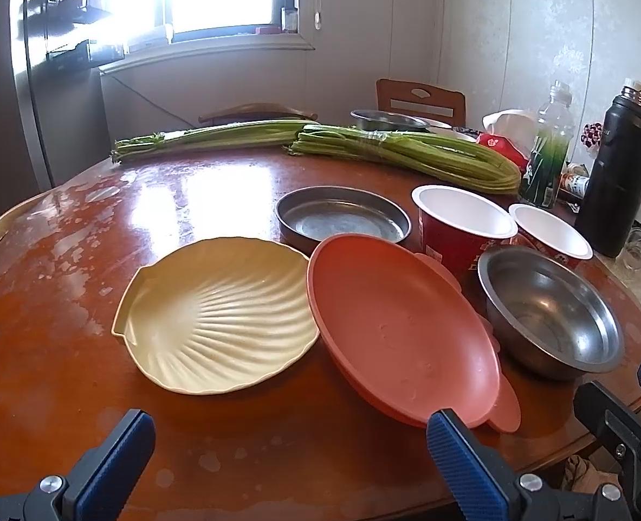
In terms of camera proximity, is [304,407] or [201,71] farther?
[201,71]

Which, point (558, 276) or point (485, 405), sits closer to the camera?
point (485, 405)

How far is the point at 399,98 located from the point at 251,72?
2.039 ft

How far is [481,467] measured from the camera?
0.069 metres

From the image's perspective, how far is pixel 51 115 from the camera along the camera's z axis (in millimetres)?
696

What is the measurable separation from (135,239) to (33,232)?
8.27 inches

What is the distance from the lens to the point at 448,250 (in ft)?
0.943

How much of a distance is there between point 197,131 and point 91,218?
0.299 metres

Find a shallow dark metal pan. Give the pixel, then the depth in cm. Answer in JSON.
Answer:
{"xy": [343, 217], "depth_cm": 36.9}

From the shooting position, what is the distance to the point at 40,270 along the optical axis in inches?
10.65

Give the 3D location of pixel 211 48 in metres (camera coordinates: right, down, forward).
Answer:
(-0.424, -0.914, 1.142)

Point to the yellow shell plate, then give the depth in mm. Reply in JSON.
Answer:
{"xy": [216, 317], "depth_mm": 223}

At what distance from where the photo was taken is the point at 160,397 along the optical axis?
17.1 cm

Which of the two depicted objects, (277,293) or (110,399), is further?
(277,293)

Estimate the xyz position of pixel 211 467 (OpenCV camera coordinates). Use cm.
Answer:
(-5.5, 10.4, 14.0)

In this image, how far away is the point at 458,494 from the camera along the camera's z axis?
75 millimetres

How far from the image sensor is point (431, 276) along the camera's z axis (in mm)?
244

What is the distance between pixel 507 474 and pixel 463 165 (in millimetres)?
505

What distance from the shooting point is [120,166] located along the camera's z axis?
556 mm
